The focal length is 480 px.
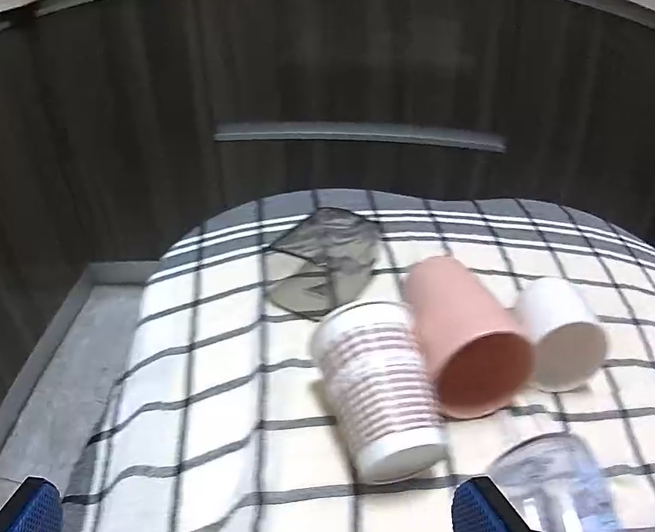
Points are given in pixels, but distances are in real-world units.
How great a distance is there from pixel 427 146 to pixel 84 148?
2.434 feet

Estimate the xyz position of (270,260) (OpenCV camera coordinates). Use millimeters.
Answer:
(-53, -5, 444)

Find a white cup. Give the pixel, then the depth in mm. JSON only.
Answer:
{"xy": [559, 328], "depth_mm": 290}

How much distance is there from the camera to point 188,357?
0.341 m

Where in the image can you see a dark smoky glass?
(325, 270)

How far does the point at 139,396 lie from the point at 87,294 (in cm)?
97.3

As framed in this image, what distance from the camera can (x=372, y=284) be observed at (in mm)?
420

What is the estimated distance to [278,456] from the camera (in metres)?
0.271

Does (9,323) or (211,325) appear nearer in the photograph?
(211,325)

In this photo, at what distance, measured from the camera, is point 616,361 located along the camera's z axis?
34.6cm

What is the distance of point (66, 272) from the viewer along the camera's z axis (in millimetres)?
1027

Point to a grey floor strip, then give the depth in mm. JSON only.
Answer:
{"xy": [61, 378], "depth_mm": 931}

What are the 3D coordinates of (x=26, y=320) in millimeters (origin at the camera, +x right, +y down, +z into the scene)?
(-633, 96, 857)

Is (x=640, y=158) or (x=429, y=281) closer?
(x=429, y=281)

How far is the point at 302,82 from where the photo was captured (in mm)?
873

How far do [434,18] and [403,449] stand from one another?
2.634ft

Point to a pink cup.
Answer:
[471, 341]

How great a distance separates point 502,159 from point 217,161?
596 mm

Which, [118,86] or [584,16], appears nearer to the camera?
[584,16]

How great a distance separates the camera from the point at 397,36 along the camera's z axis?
0.811 meters

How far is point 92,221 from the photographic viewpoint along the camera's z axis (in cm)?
107.1
